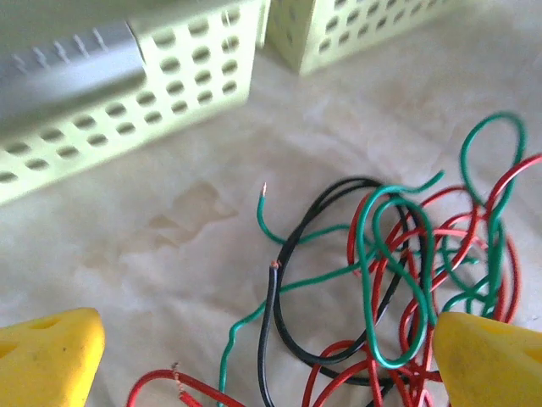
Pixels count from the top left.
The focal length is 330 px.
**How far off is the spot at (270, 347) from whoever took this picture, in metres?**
0.156

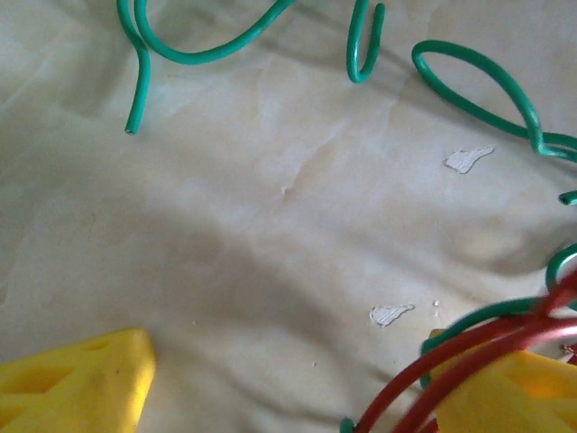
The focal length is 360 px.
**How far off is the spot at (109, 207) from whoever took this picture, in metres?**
0.097

